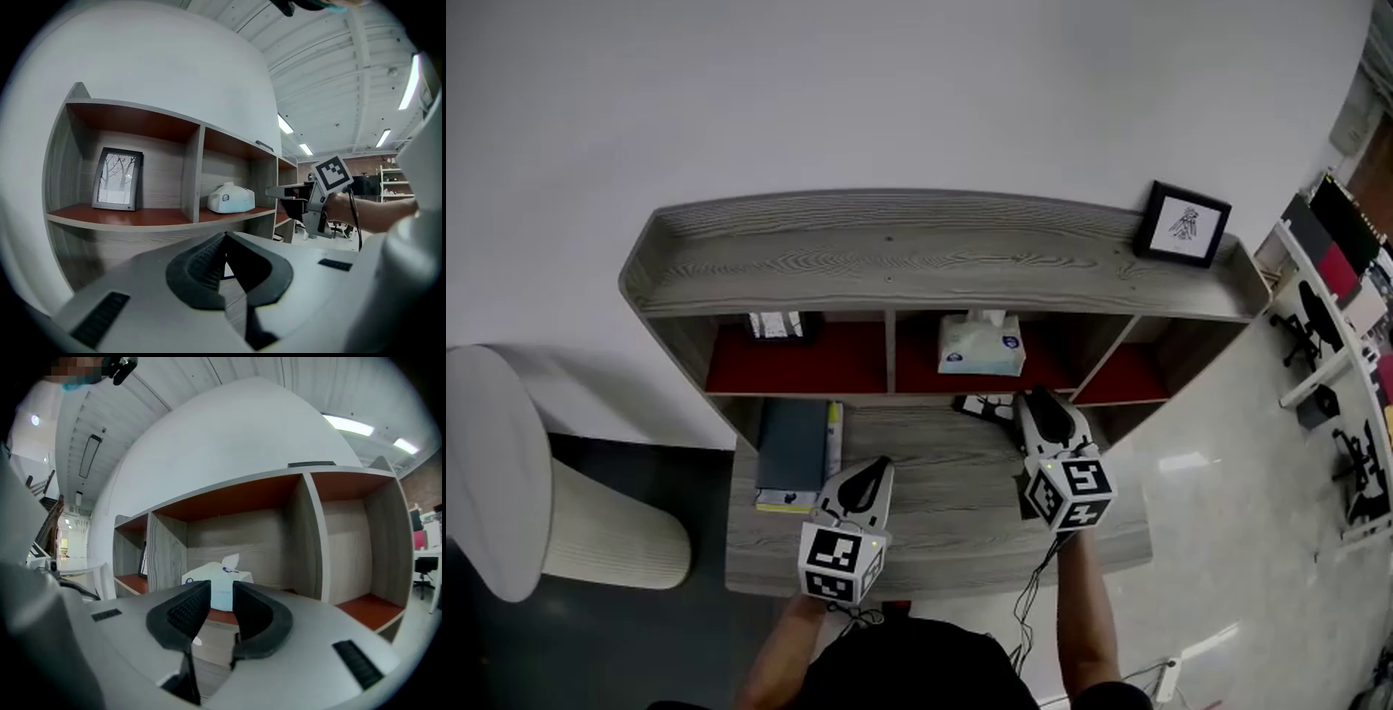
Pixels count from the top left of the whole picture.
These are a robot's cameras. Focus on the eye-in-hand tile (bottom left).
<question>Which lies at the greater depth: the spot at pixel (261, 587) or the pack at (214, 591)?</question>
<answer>the pack at (214, 591)</answer>
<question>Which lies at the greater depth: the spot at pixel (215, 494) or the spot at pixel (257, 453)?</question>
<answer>the spot at pixel (257, 453)</answer>
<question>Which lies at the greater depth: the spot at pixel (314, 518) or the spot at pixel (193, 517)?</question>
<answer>the spot at pixel (193, 517)</answer>
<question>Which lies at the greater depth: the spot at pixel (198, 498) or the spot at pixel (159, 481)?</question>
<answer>the spot at pixel (159, 481)</answer>
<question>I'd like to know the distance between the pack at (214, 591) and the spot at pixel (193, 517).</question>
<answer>20.2 cm</answer>
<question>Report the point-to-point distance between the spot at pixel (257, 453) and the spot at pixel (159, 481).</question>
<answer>44.9 cm</answer>
